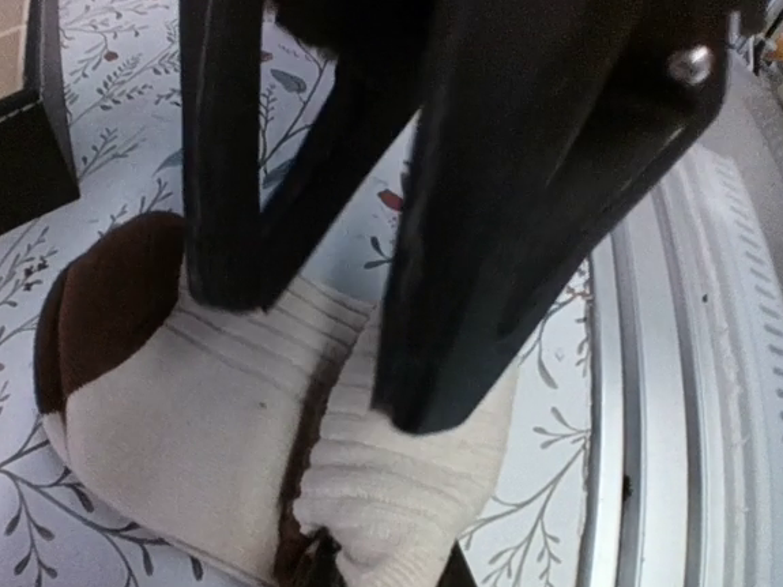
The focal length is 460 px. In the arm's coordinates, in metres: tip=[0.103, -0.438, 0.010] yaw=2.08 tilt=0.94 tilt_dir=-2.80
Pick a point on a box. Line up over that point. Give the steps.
Box: at (15, 164)
Going straight down, the gripper lands at: (389, 549)
Error right in the image ≈ -0.123 m
Error up in the image ≈ 0.096 m
Image right, in the arm's axes = (cos(yaw), sin(yaw)) = (cos(2.08), sin(2.08)) = (-0.487, 0.873)
Image up, in the arm's axes = (-sin(yaw), cos(yaw)) = (-0.873, -0.487)
Move = error right × image right + error up × image up = -0.123 × (-0.487, 0.873) + 0.096 × (-0.873, -0.487) = (-0.024, -0.154) m
Target = tip + move = (0.103, -0.438) + (-0.024, -0.154) = (0.079, -0.592) m
Distance to move = √((-0.024)² + (-0.154)²) = 0.156 m
Lined up before the move (within 0.02 m)? 0.156 ≥ 0.02, so no
